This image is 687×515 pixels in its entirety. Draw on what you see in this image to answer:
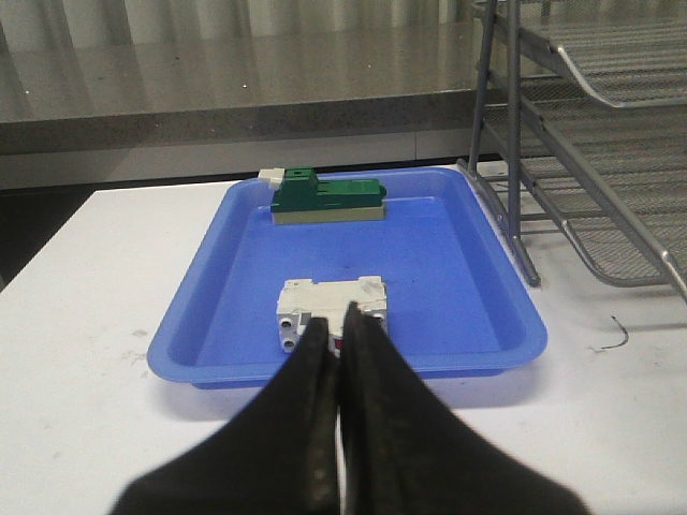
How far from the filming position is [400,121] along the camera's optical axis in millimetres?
663

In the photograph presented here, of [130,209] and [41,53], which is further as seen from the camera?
[41,53]

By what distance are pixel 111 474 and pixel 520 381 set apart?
0.825 ft

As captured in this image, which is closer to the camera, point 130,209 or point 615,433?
point 615,433

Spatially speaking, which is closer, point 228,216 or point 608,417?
point 608,417

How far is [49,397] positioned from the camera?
0.36 metres

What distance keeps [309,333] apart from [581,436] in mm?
254

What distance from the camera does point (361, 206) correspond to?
548 millimetres

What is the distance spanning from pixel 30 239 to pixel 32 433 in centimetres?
48.4

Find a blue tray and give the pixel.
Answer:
[354,268]

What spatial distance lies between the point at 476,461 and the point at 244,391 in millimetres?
303

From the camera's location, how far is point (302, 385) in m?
0.09

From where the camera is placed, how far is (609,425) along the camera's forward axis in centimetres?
30.6

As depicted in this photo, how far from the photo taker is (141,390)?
357 mm

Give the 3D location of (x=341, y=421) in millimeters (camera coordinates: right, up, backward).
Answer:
(-1, -39, -109)

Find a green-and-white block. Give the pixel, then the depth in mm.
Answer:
[323,199], 545 mm

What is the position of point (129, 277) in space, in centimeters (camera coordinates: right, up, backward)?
(-19.8, -4.0, -48.8)

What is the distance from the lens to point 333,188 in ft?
1.83

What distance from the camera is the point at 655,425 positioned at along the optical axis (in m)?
0.30
